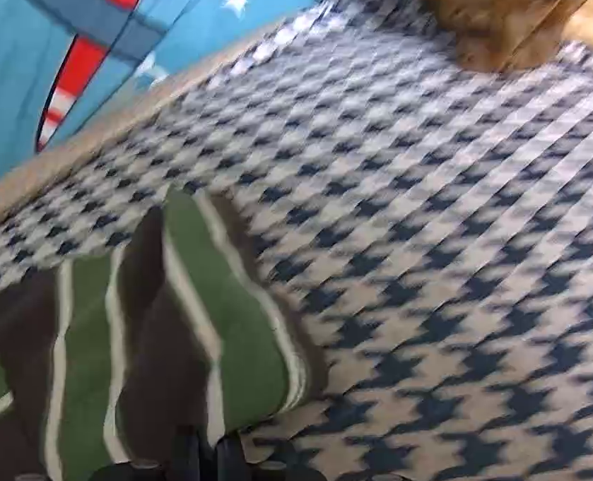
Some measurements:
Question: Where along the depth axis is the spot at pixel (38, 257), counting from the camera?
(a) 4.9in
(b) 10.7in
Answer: b

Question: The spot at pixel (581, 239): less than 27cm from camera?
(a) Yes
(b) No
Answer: a

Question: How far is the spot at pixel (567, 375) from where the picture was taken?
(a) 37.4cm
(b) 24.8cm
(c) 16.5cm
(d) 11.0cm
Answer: c

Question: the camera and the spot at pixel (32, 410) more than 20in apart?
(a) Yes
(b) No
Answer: b

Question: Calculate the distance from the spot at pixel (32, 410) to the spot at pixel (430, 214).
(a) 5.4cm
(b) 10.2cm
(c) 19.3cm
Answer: c

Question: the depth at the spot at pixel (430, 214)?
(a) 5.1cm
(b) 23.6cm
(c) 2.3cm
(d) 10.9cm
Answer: b

